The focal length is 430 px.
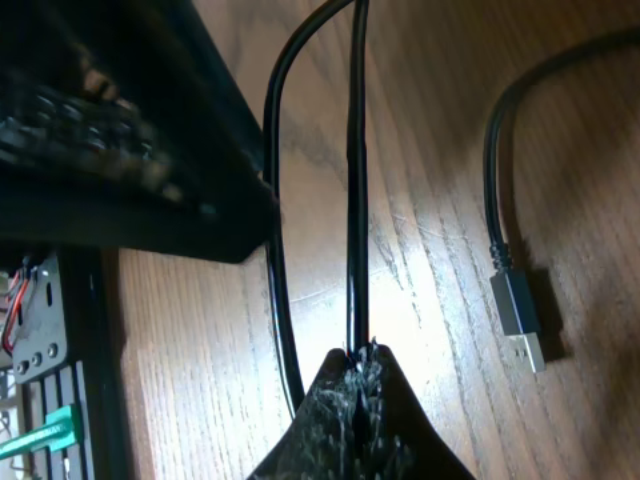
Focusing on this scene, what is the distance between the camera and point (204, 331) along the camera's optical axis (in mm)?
239

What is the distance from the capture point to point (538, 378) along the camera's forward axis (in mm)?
140

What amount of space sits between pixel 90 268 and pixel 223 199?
0.835 feet

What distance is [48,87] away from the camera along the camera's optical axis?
0.220ft

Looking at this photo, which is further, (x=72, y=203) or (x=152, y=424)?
(x=152, y=424)

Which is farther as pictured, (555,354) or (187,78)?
(555,354)

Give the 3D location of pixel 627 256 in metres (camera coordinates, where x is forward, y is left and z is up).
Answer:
(0.128, -0.096, -0.005)

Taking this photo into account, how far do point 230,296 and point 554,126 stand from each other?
6.66 inches

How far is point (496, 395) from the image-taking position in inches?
5.80

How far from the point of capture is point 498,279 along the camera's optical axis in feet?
0.463

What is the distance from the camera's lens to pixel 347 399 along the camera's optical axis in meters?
0.071

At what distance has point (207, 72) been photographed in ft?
0.378

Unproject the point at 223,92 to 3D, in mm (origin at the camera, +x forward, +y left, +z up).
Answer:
(118, 26, 40)

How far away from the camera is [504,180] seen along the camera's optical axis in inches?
5.98

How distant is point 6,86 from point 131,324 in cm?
24.0

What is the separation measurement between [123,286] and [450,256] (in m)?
0.218

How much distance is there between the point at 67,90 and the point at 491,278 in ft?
0.423

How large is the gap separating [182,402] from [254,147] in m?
0.177

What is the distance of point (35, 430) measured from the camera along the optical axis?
29.1 cm

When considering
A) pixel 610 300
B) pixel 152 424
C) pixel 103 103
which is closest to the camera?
pixel 103 103

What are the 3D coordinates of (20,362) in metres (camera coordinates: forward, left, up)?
(0.288, 0.190, -0.078)

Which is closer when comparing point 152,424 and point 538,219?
point 538,219

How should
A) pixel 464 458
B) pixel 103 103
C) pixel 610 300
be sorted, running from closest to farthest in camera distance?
pixel 103 103 → pixel 610 300 → pixel 464 458
